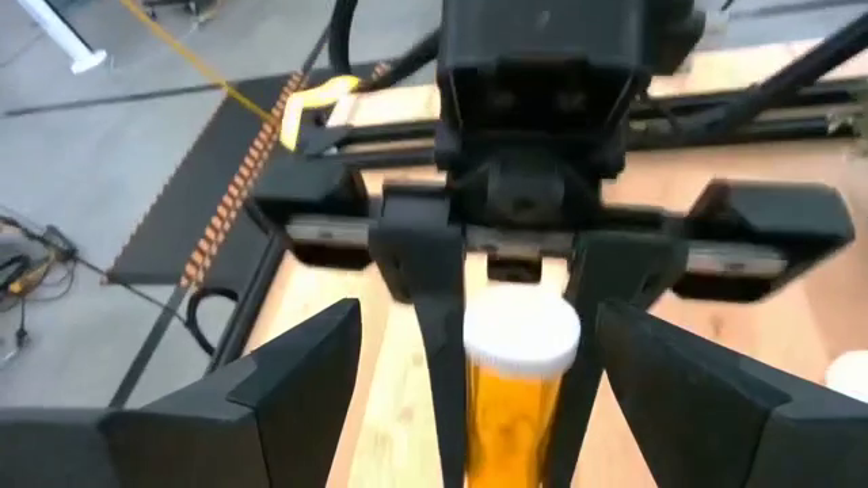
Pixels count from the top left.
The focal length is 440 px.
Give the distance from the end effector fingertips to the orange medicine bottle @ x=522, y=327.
0.016 metres, roughly.

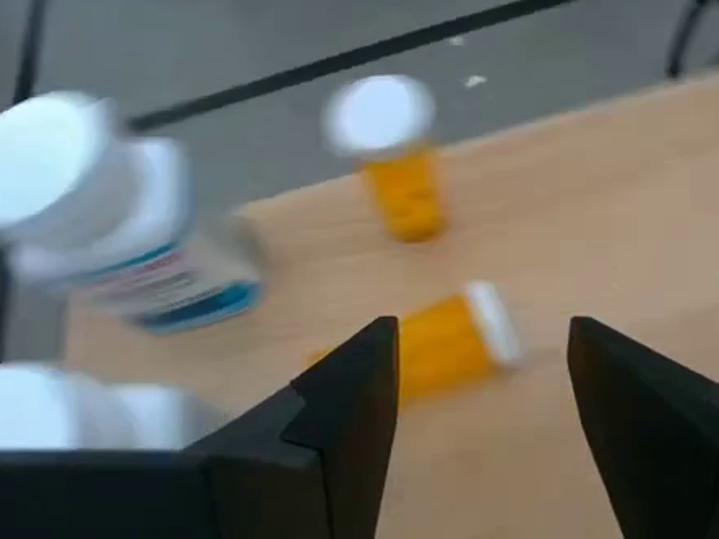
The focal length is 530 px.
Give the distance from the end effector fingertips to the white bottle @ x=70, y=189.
0.102 metres, roughly.

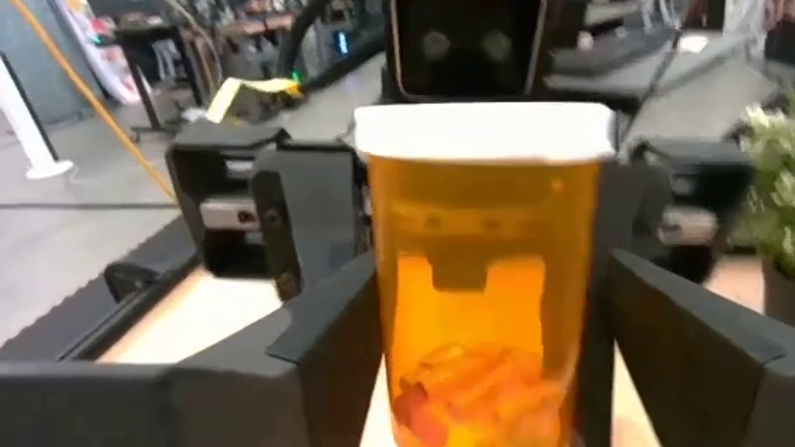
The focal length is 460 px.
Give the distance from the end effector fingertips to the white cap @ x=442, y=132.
0.045 metres, roughly.

